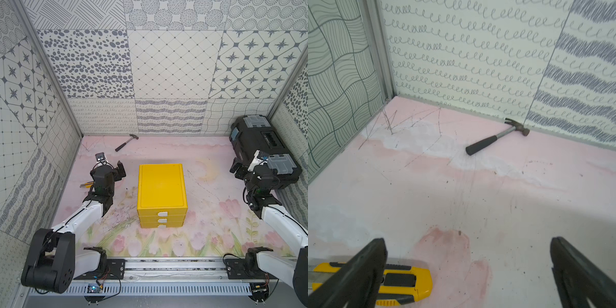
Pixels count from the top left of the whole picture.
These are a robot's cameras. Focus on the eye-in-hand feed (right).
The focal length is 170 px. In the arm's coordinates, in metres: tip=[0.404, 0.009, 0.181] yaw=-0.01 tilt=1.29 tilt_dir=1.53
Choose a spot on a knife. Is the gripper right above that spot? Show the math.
Knife: pixel (421, 279)
Spot straight below the gripper: (454, 301)
Error right in the image ≈ -0.040 m
Error up in the image ≈ 0.016 m
Image right, in the arm's axes = (cos(yaw), sin(yaw)) = (cos(-0.01), sin(-0.01)) = (1.000, -0.010)
Image up, in the arm's axes = (-sin(yaw), cos(yaw)) = (0.010, 1.000)
Move = error right × image right + error up × image up = -0.040 × (1.000, -0.010) + 0.016 × (0.010, 1.000) = (-0.040, 0.016) m
Goal = tip + move = (0.404, 0.009) + (-0.040, 0.016) = (0.364, 0.025) m
Distance to move = √((-0.040)² + 0.016²) = 0.043 m
Lined up (within 0.02 m)? 0.043 ≥ 0.02, so no
